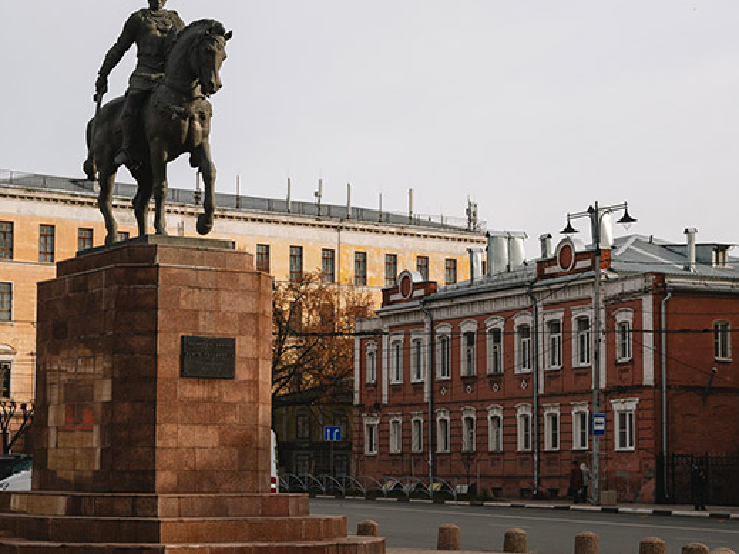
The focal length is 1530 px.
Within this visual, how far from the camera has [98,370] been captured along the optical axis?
19.1 metres

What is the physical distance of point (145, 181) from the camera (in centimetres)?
2133

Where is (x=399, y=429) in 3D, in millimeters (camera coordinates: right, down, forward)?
(1416, 7217, 72331)

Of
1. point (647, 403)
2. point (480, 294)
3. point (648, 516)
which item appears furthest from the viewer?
point (480, 294)

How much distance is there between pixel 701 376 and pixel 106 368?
4175 centimetres

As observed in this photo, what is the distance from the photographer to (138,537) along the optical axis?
17681 mm

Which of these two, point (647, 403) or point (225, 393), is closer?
point (225, 393)

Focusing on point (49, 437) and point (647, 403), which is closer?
point (49, 437)

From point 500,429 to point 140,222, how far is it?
45283 mm

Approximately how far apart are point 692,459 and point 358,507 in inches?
521

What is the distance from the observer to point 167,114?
66.2 feet

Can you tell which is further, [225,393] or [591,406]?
[591,406]

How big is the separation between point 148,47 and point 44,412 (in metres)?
5.13

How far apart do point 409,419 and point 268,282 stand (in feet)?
170

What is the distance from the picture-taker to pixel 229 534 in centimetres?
1812

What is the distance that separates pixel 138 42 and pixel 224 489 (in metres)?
6.33

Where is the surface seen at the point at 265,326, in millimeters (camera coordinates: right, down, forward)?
(-1349, 646, 19798)

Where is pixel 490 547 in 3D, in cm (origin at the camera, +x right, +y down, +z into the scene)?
(224, 500, 2823)

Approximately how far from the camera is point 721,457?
57.3 meters

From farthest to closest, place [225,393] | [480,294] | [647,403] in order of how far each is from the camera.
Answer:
[480,294] > [647,403] > [225,393]

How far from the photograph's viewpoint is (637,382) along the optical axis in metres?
57.5

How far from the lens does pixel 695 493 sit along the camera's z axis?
49010 mm

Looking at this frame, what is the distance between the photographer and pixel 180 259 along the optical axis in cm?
1934
